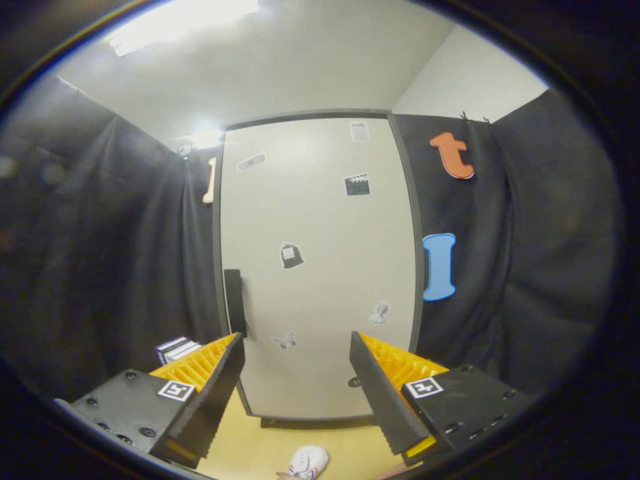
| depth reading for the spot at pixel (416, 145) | 838 mm |
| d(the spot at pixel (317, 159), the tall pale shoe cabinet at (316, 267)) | 213 mm |
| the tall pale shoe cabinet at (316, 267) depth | 351 mm |
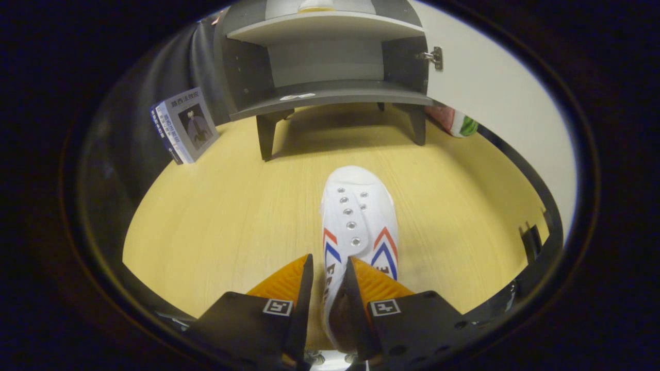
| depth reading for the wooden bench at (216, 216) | 235 mm |
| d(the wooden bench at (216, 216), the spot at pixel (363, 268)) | 252 mm |
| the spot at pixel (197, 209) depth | 246 mm |
